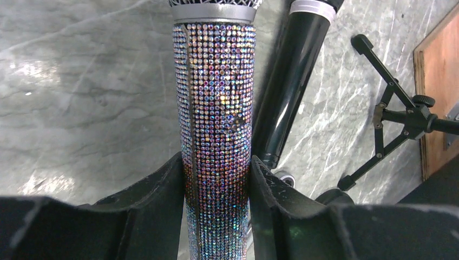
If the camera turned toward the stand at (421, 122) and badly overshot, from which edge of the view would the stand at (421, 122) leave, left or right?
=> left
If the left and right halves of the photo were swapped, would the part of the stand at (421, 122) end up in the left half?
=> yes
